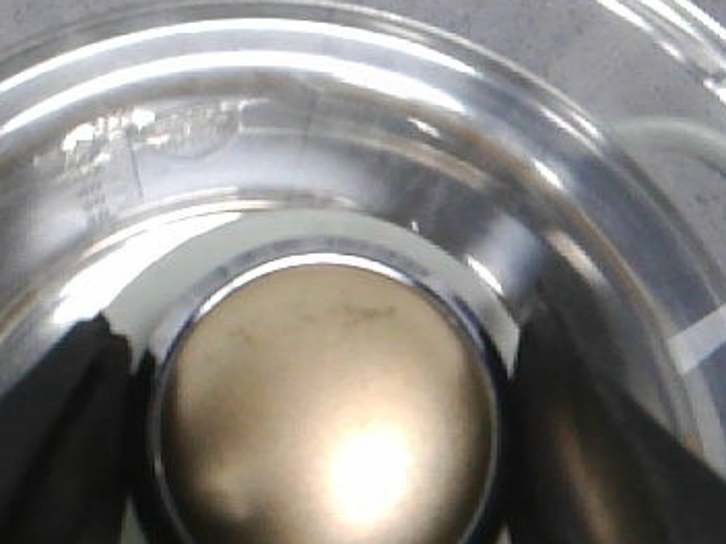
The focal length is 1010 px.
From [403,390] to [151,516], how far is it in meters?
0.031

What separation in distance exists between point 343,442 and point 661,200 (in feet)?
0.355

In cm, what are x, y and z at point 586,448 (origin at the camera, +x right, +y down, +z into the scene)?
(2.2, 1.7, 10.0)

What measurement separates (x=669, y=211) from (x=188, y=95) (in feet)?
0.317

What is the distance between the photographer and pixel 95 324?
11.1cm

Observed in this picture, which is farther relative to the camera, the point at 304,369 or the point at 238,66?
the point at 238,66

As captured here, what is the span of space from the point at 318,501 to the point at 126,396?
2.4cm

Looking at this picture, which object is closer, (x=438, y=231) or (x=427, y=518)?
(x=427, y=518)

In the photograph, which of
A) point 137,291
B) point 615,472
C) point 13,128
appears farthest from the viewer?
point 13,128

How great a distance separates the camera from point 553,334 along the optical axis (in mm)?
112

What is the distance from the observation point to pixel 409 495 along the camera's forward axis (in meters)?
0.110

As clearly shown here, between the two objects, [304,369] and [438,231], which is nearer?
[304,369]

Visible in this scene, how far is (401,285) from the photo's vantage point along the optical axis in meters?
0.116

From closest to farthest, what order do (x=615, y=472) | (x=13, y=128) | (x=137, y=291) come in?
(x=615, y=472) < (x=137, y=291) < (x=13, y=128)

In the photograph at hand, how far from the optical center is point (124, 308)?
12.1 centimetres

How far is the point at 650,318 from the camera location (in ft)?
0.645

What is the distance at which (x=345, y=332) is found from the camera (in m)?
0.114

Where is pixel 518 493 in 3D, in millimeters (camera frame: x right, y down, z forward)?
(17, 24, 116)

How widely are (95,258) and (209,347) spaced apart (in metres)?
0.090

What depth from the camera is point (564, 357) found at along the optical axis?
10.9cm

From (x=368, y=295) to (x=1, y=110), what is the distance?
0.099m

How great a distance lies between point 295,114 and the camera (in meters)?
0.193

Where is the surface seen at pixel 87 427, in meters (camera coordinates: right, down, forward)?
(-0.027, 0.015, 0.100)
